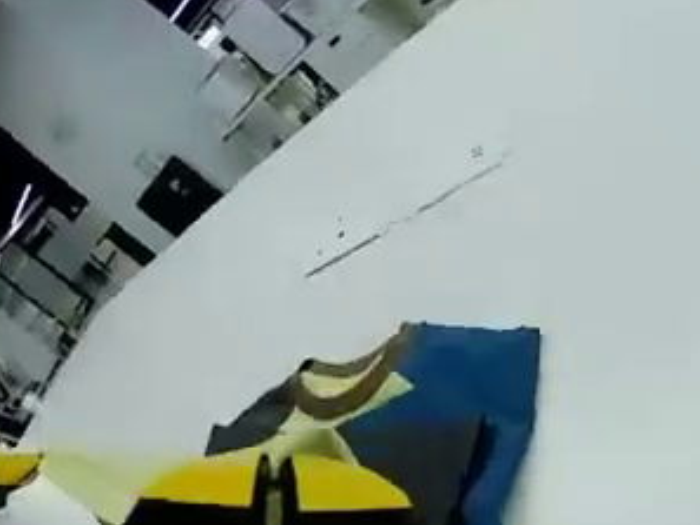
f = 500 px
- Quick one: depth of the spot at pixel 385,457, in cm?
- About 30.9cm
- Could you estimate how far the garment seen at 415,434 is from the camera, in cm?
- About 30.5cm
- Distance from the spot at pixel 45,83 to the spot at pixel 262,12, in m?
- About 1.532m
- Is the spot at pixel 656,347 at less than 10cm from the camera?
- Nope
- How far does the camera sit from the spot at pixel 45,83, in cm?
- About 256.3cm
